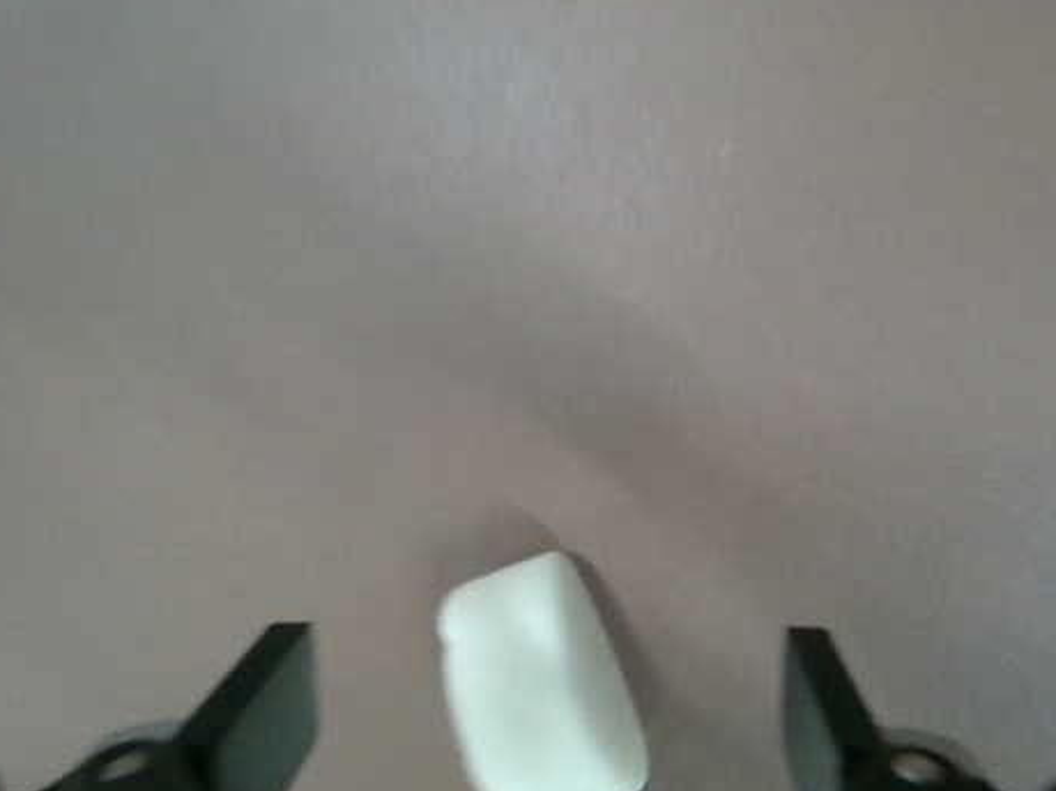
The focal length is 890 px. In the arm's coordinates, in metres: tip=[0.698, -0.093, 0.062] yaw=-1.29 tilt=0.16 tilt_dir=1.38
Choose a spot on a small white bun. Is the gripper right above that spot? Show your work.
Small white bun: at (541, 690)
Spot straight below the gripper: (599, 588)
Gap right in the picture ≈ -0.010 m
Gap up in the picture ≈ -0.018 m
Picture right, in the arm's axes = (cos(yaw), sin(yaw)) = (cos(-1.29), sin(-1.29)) = (0.277, -0.961)
Picture up, in the arm's axes = (-sin(yaw), cos(yaw)) = (0.961, 0.277)
Move = gap right × picture right + gap up × picture up = -0.010 × (0.277, -0.961) + (-0.018) × (0.961, 0.277) = (-0.020, 0.005) m
Goal = tip + move = (0.698, -0.093) + (-0.020, 0.005) = (0.678, -0.088) m
Distance to move = √((-0.020)² + 0.005²) = 0.021 m
Lined up (within 0.02 m)? 0.021 ≥ 0.02, so no
